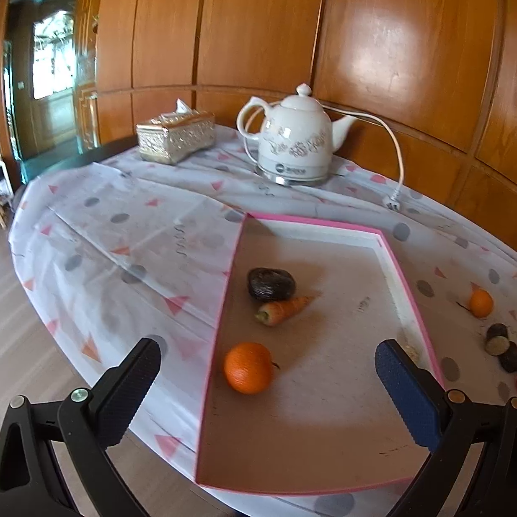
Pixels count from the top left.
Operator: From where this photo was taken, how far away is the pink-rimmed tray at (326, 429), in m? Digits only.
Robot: 0.163
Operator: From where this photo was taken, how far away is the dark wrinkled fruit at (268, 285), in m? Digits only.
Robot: 0.232
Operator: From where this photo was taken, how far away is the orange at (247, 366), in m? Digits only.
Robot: 0.164
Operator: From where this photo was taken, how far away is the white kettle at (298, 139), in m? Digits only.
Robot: 0.419
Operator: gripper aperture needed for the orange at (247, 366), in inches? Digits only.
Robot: 1.3
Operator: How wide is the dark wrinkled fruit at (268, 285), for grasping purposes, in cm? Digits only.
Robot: 4.5
